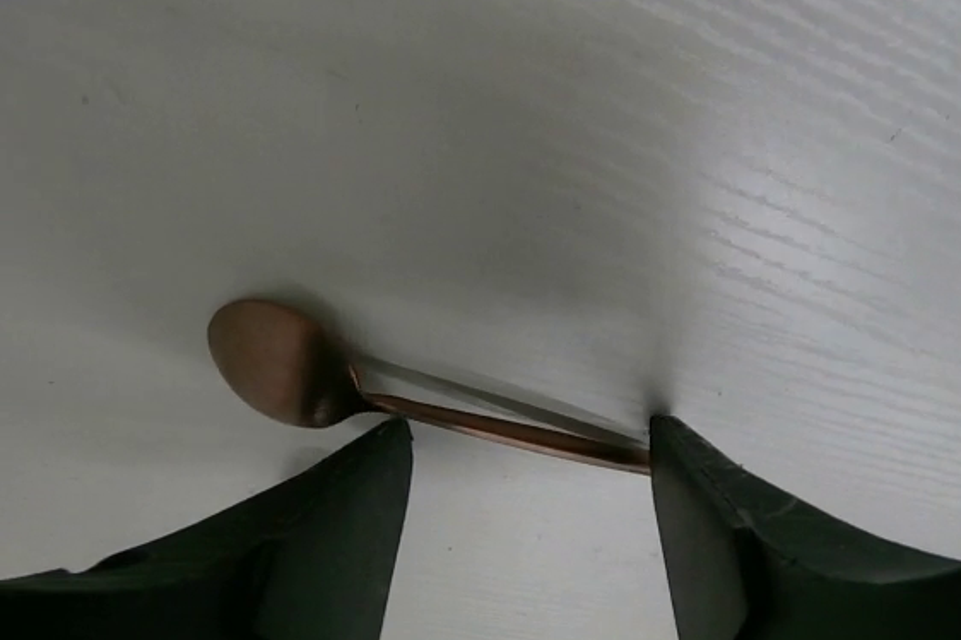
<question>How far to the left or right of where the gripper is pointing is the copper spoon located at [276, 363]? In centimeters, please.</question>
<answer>4.5 centimeters left</answer>
